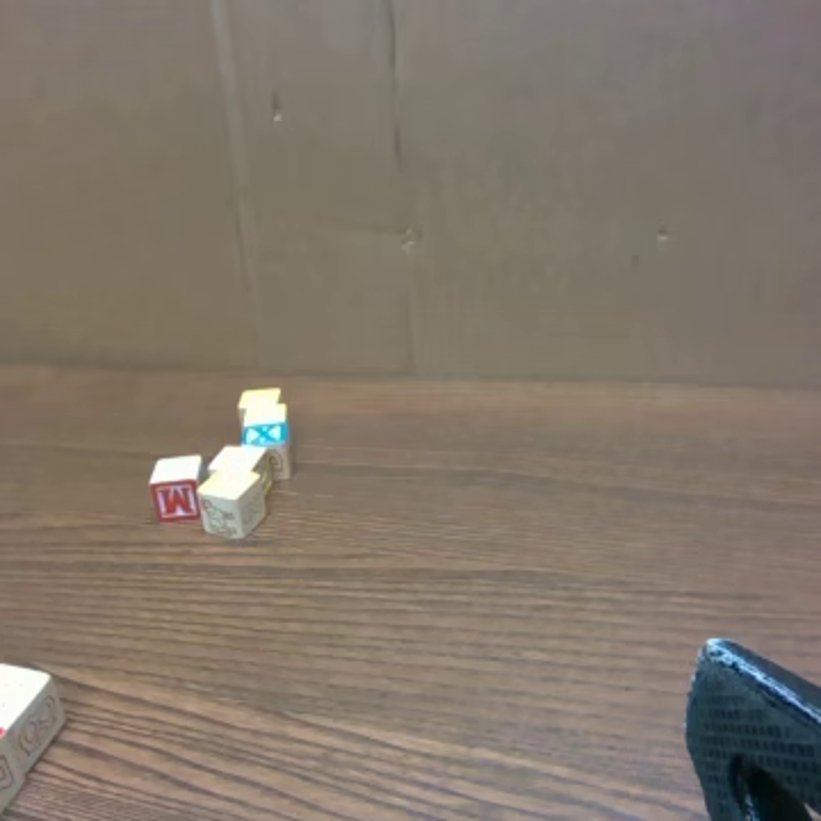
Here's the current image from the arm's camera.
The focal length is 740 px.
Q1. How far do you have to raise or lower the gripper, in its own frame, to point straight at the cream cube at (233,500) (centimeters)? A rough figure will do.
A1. down 16 centimeters

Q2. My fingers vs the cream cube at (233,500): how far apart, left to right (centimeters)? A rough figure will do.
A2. left 6 centimeters

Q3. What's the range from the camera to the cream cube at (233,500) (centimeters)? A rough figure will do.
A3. 44 centimeters

